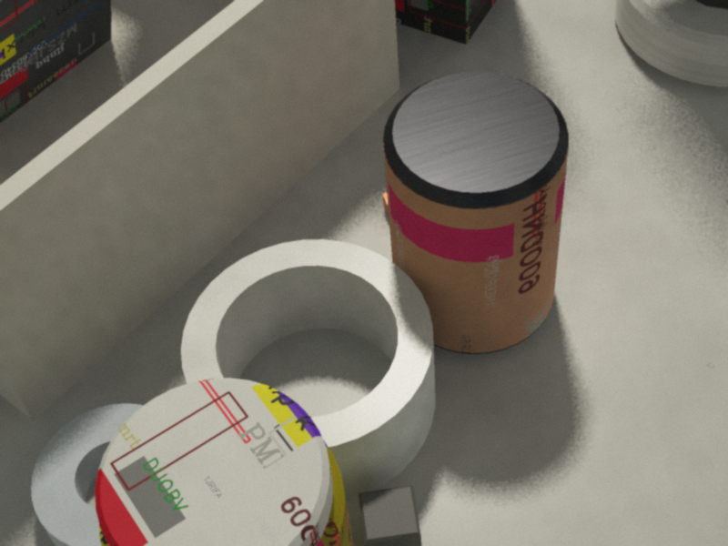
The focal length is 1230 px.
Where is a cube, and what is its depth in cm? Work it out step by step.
Location: (390, 517)
Opposite edges: (363, 523), (417, 515)
Size in pixels = √((417 − 363)² + (523 − 515)²) = 55 px
Physical size ≈ 2.2 cm
Distance from the camera = focal length × physical size ÷ size in pixels = 1230 × 2.2 ÷ 55 = 49.2 cm
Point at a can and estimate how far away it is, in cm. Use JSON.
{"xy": [478, 205], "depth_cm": 47.1}
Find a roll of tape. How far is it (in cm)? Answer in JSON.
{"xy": [333, 300], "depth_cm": 55.2}
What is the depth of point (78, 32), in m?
0.662
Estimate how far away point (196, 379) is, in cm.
50.2
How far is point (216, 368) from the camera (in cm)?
50.5
